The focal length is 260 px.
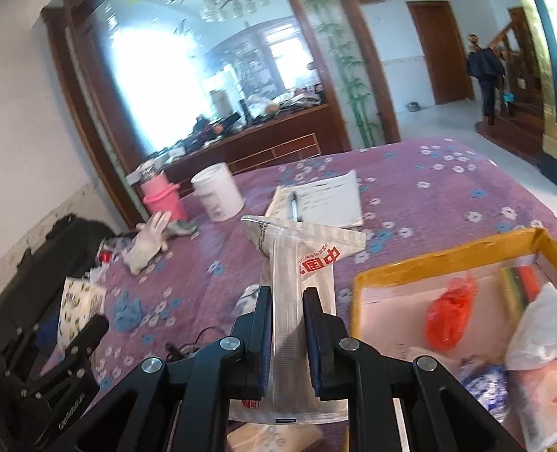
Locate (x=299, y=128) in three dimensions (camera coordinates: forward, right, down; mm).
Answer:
(1100, 94, -442)

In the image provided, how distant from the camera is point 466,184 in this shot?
33.8cm

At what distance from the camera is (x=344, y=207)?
0.410 meters

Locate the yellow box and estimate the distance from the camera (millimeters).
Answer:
[446, 263], 205 millimeters

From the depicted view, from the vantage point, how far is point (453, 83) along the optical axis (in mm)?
3249

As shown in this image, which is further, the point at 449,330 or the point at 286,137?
the point at 286,137

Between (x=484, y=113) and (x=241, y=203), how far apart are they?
3.140 meters

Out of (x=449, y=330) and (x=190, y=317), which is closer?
(x=449, y=330)

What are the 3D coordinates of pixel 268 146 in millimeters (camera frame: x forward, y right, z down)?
(1152, -48, -368)

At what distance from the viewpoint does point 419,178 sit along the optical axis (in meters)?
0.411

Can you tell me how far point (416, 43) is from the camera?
119.65 inches

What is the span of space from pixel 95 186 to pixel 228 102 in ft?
3.884

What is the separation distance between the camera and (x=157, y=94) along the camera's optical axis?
1.308 meters

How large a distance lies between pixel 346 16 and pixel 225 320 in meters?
1.333

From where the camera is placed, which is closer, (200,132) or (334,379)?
(334,379)

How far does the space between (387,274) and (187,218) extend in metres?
0.516

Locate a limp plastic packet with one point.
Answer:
(301, 273)

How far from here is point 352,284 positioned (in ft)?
0.898

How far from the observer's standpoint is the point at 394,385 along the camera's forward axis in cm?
6.3
